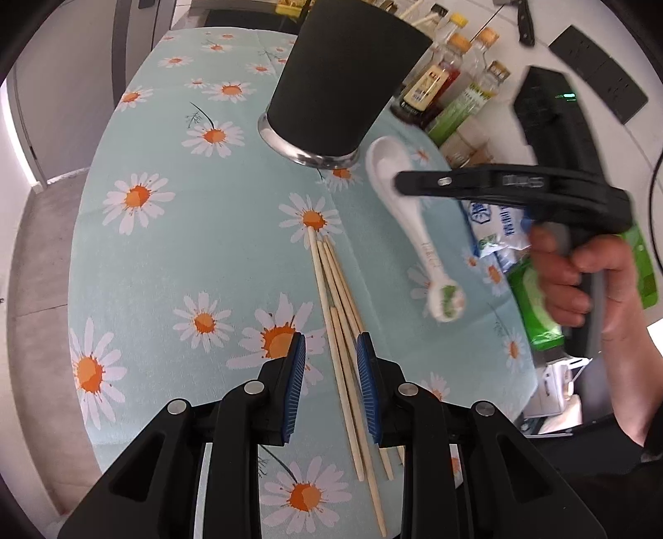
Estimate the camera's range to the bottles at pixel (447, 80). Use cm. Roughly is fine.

About 30 centimetres.

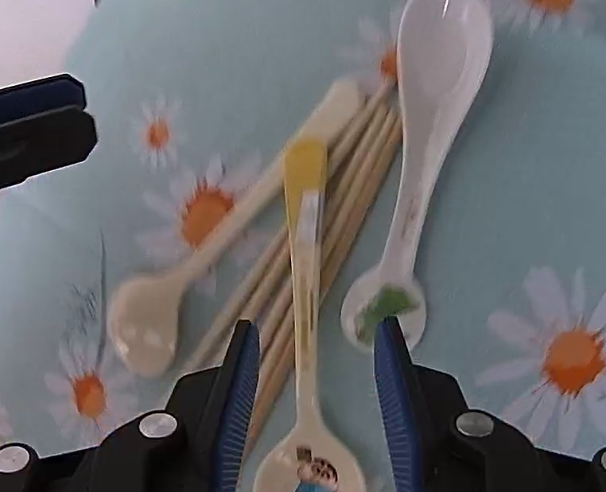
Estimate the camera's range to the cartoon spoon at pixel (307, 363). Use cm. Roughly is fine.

About 18 centimetres.

